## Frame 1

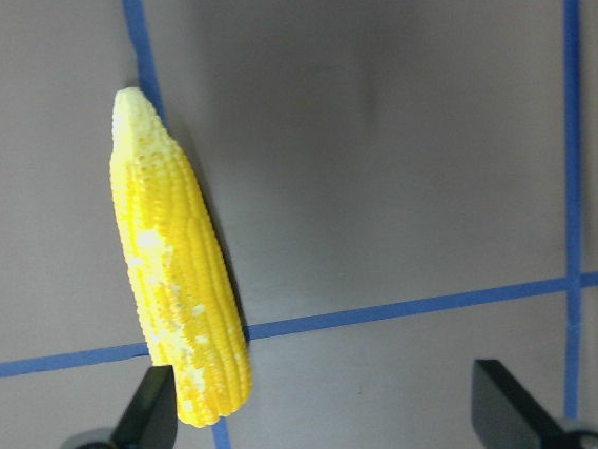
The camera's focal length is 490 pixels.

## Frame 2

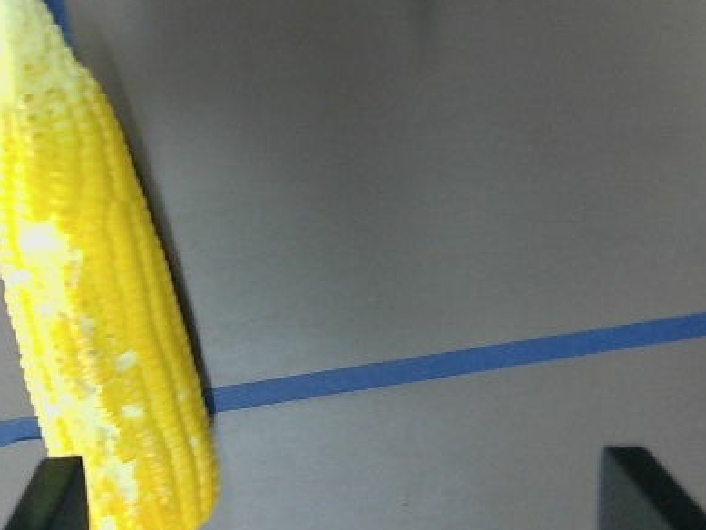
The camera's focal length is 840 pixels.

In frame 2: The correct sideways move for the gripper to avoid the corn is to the right.
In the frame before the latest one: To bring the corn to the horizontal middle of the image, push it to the right.
